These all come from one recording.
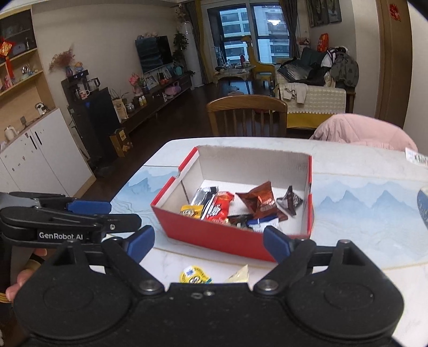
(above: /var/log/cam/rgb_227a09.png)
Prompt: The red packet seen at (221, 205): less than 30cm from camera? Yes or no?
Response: No

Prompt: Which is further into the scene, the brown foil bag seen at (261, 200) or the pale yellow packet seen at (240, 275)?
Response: The brown foil bag

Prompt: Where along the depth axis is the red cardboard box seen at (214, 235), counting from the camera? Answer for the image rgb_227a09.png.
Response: ~33.6cm

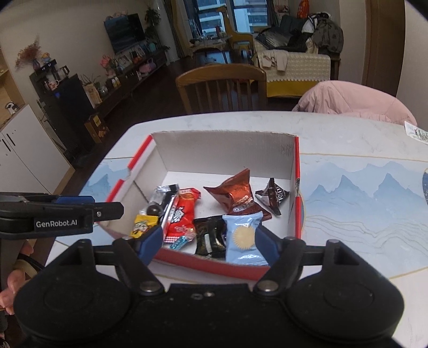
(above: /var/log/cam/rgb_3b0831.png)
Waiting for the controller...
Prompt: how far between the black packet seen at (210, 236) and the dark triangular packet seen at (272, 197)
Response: ~12.2cm

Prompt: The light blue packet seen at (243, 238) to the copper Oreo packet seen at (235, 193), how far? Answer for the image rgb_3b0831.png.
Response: ~7.0cm

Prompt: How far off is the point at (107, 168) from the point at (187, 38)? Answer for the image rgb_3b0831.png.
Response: ~478.8cm

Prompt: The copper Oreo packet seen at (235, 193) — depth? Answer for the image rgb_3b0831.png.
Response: ~30.5cm

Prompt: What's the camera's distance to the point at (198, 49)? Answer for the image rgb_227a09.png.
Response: ~416.6cm

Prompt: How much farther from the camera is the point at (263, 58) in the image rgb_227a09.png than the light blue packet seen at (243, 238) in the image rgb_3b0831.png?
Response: 389.0cm

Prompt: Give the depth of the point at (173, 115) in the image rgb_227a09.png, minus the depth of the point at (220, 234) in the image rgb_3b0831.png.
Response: 297.0cm

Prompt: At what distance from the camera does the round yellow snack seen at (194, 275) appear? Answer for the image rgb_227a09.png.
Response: ~33.7cm

